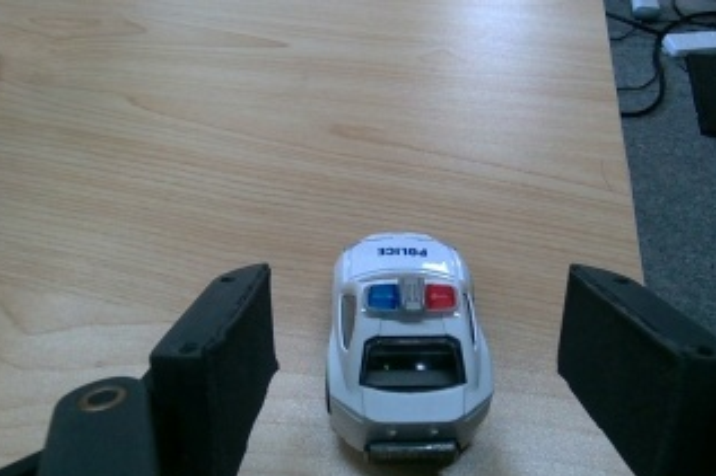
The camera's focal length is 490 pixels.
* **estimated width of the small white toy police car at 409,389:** 38mm
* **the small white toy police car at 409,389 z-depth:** 111mm
